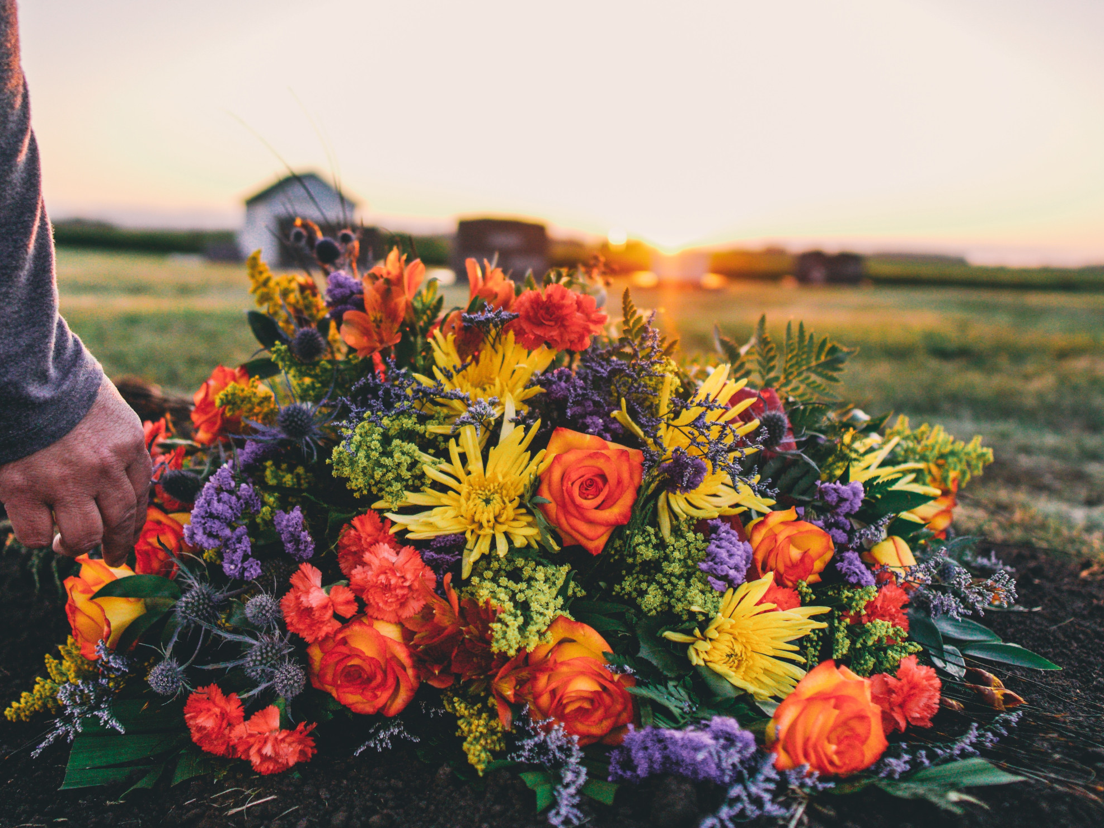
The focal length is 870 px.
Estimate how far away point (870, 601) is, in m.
0.56
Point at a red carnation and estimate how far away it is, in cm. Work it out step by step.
Location: (555, 319)
Edges: (513, 319), (605, 321)
Size in pixels = √((605 - 513)² + (321 - 319)²) = 92 px
True size ≈ 5.8 cm
Depth = focal length × true size / size in pixels = 870 × 5.8 / 92 = 54.8 cm
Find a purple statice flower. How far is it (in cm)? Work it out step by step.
Location: (684, 753)
Edges: (612, 759), (755, 744)
Size in pixels = √((755 - 612)² + (759 - 744)²) = 144 px
True size ≈ 7.4 cm
Depth = focal length × true size / size in pixels = 870 × 7.4 / 144 = 44.7 cm
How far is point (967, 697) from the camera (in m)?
0.55
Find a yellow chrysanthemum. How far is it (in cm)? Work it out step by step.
Location: (694, 443)
Edges: (673, 376), (710, 517)
Size in pixels = √((710 - 673)² + (517 - 376)²) = 146 px
True size ≈ 8.8 cm
Depth = focal length × true size / size in pixels = 870 × 8.8 / 146 = 52.4 cm
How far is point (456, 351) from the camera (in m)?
0.57
